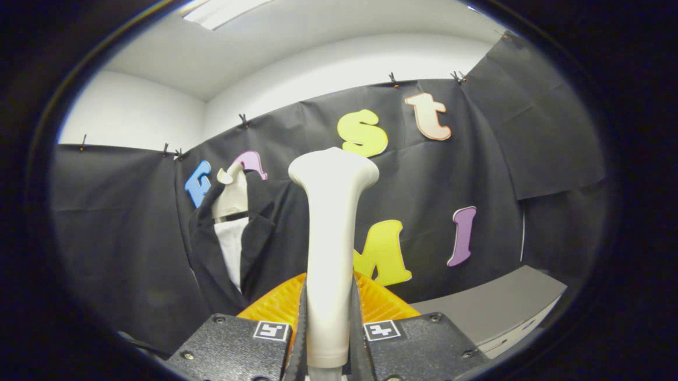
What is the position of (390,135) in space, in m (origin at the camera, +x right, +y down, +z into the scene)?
(0.217, -0.267, 0.736)

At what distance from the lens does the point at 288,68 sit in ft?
4.26

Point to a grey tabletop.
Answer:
(494,309)

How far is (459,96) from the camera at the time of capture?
68.1 cm

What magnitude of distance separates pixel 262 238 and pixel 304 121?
0.68m

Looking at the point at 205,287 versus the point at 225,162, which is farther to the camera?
the point at 225,162

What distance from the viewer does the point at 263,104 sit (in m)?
1.28

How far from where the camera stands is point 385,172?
71.6cm

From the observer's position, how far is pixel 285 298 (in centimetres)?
8.8

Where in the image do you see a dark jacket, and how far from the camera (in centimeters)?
(209, 260), 33.5 centimeters

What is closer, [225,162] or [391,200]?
[391,200]

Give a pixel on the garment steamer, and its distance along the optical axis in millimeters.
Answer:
[331,242], 117 millimeters

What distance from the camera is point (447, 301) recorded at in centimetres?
40.6

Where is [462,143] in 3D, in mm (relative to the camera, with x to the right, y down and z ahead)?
(537, -241, 662)

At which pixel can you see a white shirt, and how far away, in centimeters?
(232,248), 35.4 centimeters

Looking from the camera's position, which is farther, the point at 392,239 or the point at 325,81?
the point at 325,81

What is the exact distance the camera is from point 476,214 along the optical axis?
24.68 inches

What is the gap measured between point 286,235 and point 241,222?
0.395 feet

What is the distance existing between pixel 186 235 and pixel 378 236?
3.374ft

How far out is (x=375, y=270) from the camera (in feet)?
2.15

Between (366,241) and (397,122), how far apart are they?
581 millimetres
